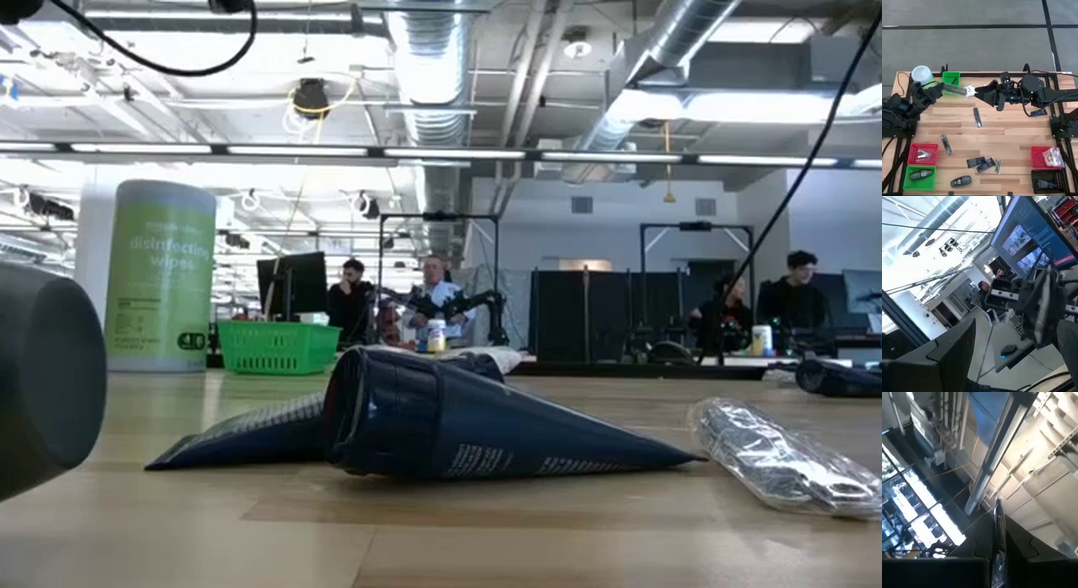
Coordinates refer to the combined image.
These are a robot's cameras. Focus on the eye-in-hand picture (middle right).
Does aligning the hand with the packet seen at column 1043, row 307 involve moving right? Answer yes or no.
Yes

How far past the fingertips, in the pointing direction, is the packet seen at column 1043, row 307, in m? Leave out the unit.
0.137

